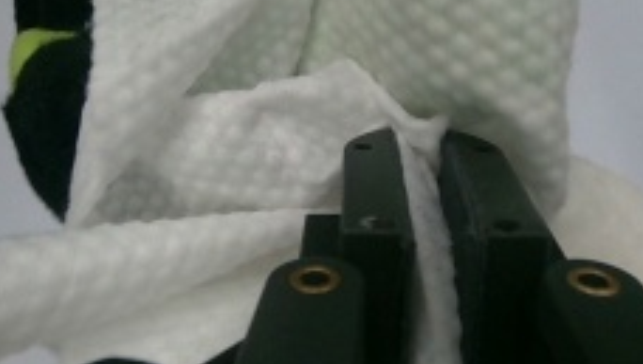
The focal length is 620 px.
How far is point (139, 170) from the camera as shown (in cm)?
10.2

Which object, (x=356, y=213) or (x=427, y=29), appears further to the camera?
(x=427, y=29)

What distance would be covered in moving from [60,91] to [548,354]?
0.109 meters

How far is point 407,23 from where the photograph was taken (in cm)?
10.5

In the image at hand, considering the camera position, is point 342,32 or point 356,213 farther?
point 342,32

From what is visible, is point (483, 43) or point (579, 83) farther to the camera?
point (579, 83)

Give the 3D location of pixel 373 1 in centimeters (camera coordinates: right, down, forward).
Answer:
(1.0, -3.4, 11.2)

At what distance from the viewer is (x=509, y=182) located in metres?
0.087

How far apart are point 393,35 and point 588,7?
221mm

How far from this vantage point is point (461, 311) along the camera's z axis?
0.276 ft

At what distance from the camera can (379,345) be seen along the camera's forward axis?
7.7cm

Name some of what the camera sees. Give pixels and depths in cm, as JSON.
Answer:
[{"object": "white wet wipe", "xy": [322, 97], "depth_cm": 11.0}]

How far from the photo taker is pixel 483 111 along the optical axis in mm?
106

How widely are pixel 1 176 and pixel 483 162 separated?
0.623ft

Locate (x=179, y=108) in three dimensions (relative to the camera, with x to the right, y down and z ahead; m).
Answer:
(-0.024, -0.012, 0.104)

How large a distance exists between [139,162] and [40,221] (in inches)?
5.32

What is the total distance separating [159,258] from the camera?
95 mm

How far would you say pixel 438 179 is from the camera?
10.7cm
